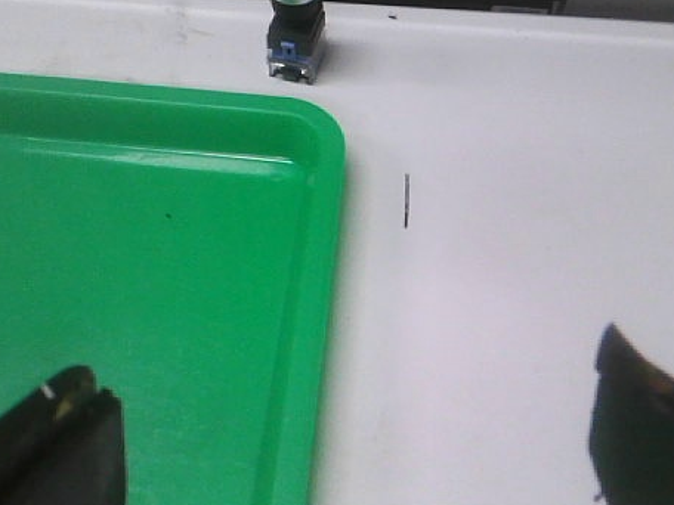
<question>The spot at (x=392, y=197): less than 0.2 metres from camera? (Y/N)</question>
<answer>N</answer>
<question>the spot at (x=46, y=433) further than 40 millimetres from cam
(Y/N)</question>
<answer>Y</answer>
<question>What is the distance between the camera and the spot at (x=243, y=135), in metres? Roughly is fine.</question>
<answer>0.41 metres from the camera.</answer>
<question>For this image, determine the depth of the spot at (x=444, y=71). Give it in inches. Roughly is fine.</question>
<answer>The depth is 18 inches.</answer>
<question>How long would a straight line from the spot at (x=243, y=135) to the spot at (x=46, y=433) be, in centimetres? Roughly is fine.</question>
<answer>They're about 33 centimetres apart.</answer>
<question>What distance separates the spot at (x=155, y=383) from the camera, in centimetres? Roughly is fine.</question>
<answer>Roughly 34 centimetres.</answer>
